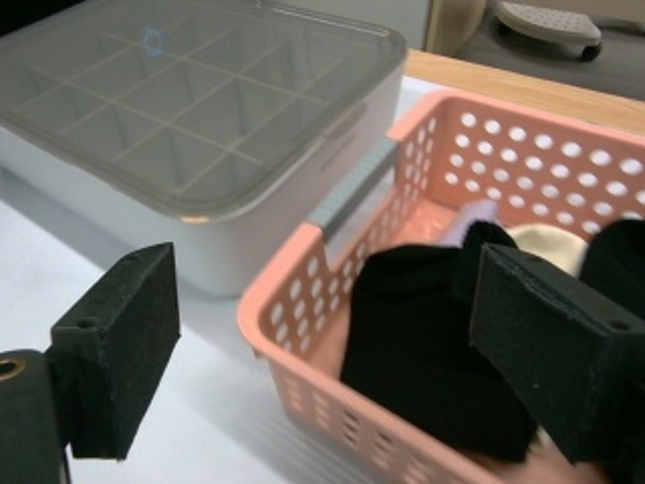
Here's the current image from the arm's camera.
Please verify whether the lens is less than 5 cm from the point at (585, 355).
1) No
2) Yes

1

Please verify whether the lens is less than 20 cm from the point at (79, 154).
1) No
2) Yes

1

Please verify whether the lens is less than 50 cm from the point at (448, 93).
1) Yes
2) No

1

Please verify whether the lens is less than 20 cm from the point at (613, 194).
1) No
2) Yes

1

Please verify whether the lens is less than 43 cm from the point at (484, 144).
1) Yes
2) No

1

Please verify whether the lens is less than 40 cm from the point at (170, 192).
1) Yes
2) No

1

